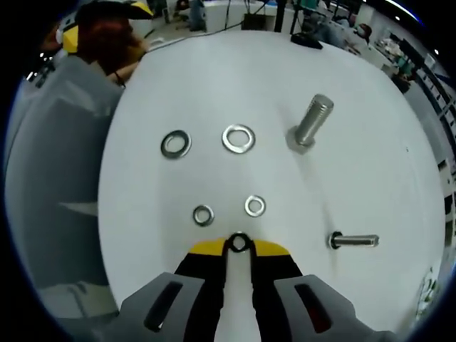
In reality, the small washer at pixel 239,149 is 3.4 cm wide.
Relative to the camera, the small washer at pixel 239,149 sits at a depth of 14.9 cm.
